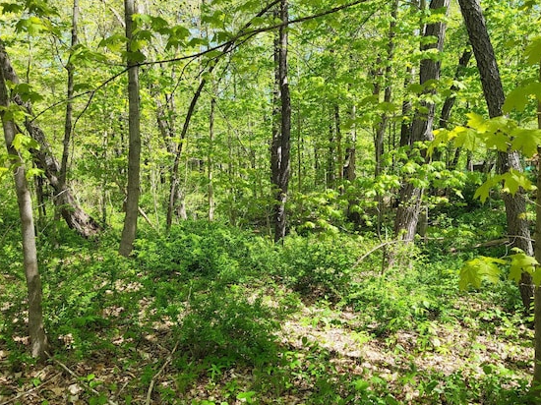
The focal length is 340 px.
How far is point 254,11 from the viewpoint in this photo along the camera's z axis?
278 cm

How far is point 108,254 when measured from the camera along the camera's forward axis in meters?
5.78

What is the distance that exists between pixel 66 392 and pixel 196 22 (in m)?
9.95

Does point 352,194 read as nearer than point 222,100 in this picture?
Yes

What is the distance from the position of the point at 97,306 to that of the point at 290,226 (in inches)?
260

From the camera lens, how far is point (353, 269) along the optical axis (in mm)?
5437

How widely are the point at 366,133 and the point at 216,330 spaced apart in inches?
657

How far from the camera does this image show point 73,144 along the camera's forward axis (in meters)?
7.79

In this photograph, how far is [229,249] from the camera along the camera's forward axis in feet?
21.4

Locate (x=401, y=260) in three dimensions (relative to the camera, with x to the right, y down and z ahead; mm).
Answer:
(2253, 1003, 5726)

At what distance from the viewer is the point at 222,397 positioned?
3.02m

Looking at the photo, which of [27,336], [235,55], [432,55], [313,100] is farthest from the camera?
[313,100]

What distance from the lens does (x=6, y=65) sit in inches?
190

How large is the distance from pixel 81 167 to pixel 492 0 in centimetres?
1084

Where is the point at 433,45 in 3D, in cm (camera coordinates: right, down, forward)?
(276, -265, 562)

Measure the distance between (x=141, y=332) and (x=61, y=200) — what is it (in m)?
5.87

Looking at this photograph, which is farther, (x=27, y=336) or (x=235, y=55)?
(x=27, y=336)

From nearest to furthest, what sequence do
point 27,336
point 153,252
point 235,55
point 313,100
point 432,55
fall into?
point 235,55
point 27,336
point 432,55
point 153,252
point 313,100

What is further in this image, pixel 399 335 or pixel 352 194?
pixel 352 194

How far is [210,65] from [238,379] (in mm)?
3038

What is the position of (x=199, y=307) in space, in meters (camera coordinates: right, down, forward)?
(-0.79, 1.17, 3.85)

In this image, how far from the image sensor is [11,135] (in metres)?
2.78

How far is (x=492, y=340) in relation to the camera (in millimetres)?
4139
